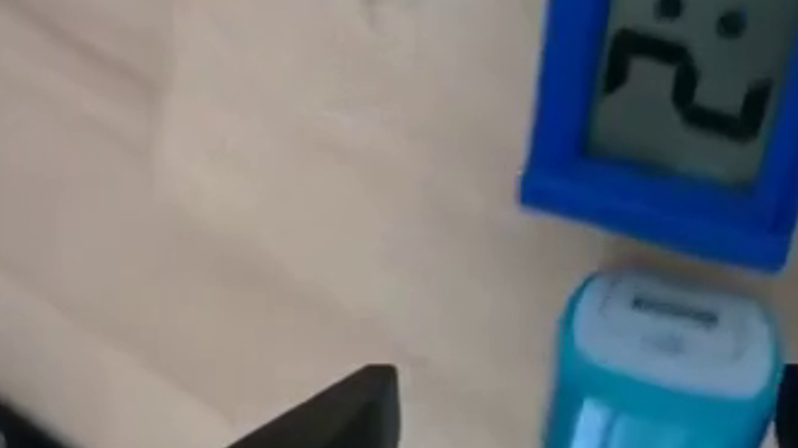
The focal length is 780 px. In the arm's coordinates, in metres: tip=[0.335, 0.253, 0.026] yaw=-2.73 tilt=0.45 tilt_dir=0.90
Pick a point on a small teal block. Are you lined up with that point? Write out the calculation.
Small teal block: at (664, 434)
Spot straight below the gripper: (587, 393)
Gap right in the picture: about 0.012 m
Gap up in the picture: about 0.002 m
Picture right, in the arm's axes = (cos(yaw), sin(yaw)) = (cos(-2.73), sin(-2.73)) = (-0.916, -0.400)
Picture up, in the arm's axes = (-sin(yaw), cos(yaw)) = (0.400, -0.916)
Move = gap right * picture right + gap up * picture up = 0.012 * (-0.916, -0.400) + 0.002 * (0.400, -0.916) = (-0.010, -0.007) m
Goal = tip + move = (0.335, 0.253) + (-0.010, -0.007) = (0.325, 0.246) m
Distance to move = sqrt((-0.010)^2 + (-0.007)^2) = 0.012 m
Lined up (within 0.02 m)? 0.012 < 0.02, so yes
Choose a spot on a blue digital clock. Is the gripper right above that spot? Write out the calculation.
Blue digital clock: at (724, 3)
Spot straight below the gripper: (587, 393)
Gap right in the picture: about 0.008 m
Gap up in the picture: about 0.052 m
Picture right, in the arm's axes = (cos(yaw), sin(yaw)) = (cos(-2.73), sin(-2.73)) = (-0.916, -0.400)
Picture up, in the arm's axes = (-sin(yaw), cos(yaw)) = (0.400, -0.916)
Move = gap right * picture right + gap up * picture up = 0.008 * (-0.916, -0.400) + 0.052 * (0.400, -0.916) = (0.013, -0.051) m
Goal = tip + move = (0.335, 0.253) + (0.013, -0.051) = (0.348, 0.202) m
Distance to move = sqrt(0.013^2 + (-0.051)^2) = 0.053 m
Lined up (within 0.02 m)? 0.053 >= 0.02, so no
